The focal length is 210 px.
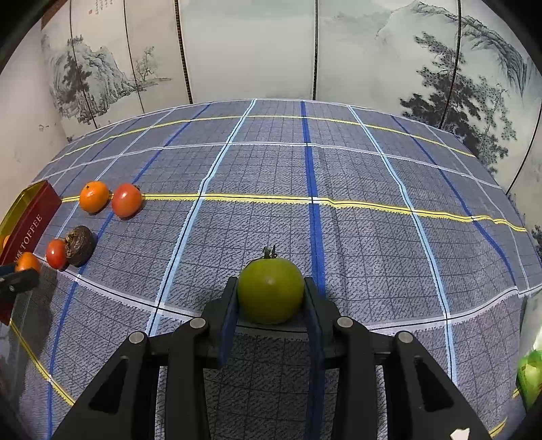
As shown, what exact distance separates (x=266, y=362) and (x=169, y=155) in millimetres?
264

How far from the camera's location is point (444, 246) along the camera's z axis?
0.138 metres

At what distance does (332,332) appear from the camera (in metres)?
0.073

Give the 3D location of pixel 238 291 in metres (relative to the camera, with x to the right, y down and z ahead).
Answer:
(-0.016, 0.032, 0.104)

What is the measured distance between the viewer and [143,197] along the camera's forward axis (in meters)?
0.192

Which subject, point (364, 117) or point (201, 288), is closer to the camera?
point (201, 288)

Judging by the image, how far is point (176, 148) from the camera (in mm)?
258

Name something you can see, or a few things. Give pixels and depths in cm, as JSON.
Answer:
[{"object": "blue-grey plaid tablecloth", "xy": [373, 237], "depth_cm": 14.8}, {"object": "green stemmed tomato", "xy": [271, 291], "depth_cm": 9.5}]

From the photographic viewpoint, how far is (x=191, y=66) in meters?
0.571

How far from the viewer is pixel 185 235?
15.7 cm

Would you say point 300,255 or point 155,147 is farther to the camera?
point 155,147

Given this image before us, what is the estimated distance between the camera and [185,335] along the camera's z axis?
0.067 m

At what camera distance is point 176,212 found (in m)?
0.174

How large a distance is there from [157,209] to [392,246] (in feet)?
0.688

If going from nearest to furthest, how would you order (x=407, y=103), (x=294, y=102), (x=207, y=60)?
(x=294, y=102) < (x=407, y=103) < (x=207, y=60)

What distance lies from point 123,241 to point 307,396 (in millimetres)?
185

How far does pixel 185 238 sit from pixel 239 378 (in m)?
0.109

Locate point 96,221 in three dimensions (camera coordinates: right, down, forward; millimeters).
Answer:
(-193, -10, 173)
